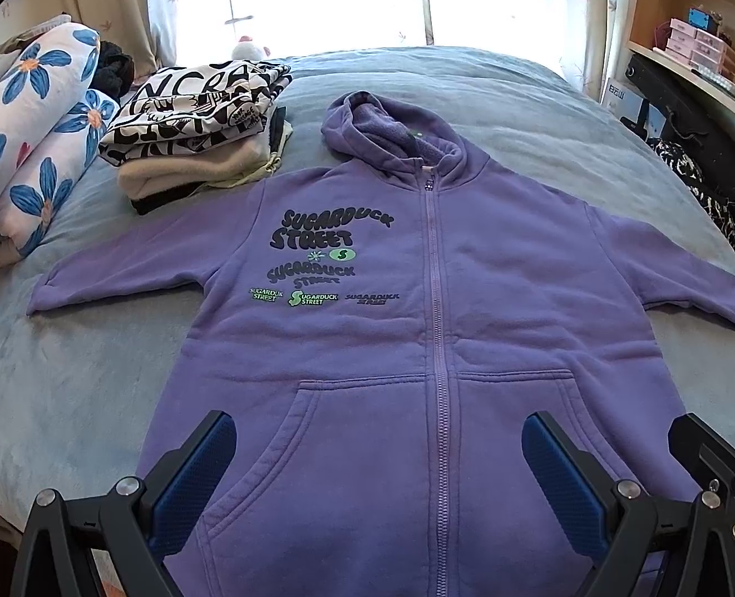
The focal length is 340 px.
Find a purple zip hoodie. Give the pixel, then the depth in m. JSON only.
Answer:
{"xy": [517, 296], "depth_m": 0.320}

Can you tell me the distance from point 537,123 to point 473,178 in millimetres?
343

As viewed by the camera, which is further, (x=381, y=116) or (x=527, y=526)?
(x=381, y=116)

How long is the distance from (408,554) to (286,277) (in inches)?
10.91

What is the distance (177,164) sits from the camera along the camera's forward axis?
45.1cm

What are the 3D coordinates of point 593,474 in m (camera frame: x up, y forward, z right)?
(-0.043, 0.063, 0.056)

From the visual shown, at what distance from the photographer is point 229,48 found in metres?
1.057

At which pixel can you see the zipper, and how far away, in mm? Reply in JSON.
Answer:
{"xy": [435, 330], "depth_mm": 299}

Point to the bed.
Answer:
[71,385]

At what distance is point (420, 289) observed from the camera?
0.331m

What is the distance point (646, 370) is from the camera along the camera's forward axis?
9.88 inches

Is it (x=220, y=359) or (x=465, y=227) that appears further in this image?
(x=465, y=227)

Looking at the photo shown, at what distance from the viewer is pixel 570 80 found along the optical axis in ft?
3.262

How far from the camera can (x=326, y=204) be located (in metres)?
0.429

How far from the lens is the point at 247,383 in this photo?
0.268 m

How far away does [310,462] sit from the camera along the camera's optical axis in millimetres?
220

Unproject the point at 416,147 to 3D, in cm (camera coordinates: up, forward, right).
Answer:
(23.1, 48.4, 7.3)

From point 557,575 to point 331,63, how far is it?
1226 millimetres

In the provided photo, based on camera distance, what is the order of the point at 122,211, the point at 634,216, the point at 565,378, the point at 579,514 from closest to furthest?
the point at 579,514, the point at 565,378, the point at 634,216, the point at 122,211

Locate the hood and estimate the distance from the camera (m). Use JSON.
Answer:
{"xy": [377, 124], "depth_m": 0.500}

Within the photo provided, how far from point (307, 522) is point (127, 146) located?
0.560 meters
